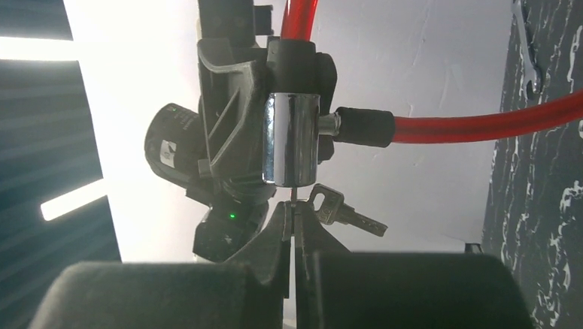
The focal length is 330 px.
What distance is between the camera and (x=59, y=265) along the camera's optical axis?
297.5 cm

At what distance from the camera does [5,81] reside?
247.2cm

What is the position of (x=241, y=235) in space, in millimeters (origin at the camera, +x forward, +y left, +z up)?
(310, 48, -67)

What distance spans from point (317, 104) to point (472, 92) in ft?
1.845

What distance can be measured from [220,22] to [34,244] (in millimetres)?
3366

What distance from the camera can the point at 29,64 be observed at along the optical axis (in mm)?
2624

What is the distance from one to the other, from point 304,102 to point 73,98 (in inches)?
140.49

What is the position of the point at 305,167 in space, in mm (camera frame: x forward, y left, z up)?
(131, -6, -1)

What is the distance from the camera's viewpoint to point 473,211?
2.136 ft

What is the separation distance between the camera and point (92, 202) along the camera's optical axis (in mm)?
3304

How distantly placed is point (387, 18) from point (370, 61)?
79 millimetres

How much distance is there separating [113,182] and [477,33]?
93.3 cm

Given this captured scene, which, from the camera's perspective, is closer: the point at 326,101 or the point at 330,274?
the point at 330,274

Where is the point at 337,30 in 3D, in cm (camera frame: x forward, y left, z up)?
(62.1, -8.8, 25.7)

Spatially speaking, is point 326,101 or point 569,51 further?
point 569,51

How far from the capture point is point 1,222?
2528 millimetres

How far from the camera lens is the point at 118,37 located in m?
0.775

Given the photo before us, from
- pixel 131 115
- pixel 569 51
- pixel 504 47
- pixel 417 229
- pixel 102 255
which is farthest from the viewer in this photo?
pixel 102 255

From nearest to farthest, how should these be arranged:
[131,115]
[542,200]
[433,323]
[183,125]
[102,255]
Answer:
[433,323], [183,125], [542,200], [131,115], [102,255]

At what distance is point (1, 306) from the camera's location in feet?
8.309

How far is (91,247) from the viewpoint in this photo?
3.289m

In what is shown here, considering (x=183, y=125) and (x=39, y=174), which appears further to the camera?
(x=39, y=174)

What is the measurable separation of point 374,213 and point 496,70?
1.185ft
